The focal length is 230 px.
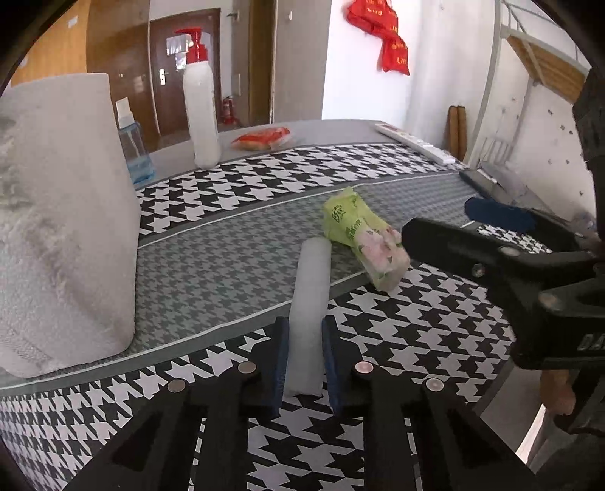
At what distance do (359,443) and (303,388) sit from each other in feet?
0.141

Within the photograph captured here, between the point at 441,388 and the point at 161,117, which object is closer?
the point at 441,388

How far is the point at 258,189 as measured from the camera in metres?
0.235

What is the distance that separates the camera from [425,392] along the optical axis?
6.2 cm

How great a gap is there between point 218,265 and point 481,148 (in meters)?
1.638

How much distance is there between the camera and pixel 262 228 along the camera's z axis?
19.3cm

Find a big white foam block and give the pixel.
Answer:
(56, 219)

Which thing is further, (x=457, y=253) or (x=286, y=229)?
(x=286, y=229)

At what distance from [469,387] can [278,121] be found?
2.059 metres

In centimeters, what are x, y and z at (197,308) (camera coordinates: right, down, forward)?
(-6.9, 3.0, 13.8)

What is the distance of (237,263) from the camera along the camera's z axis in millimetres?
166

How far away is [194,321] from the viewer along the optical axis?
0.132 metres

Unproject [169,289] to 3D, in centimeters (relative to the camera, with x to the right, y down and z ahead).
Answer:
(-9.6, 1.9, 14.6)

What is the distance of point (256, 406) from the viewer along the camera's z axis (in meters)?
0.065

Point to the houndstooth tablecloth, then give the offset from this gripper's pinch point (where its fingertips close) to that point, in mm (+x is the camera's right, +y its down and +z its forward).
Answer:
[397,340], offset (58, 13, 0)

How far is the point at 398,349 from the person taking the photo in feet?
0.413

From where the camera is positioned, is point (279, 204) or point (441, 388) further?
point (279, 204)

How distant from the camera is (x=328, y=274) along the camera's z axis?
0.508 feet

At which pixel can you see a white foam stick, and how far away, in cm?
(308, 302), 13.9 cm

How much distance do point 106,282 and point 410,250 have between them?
0.159 m
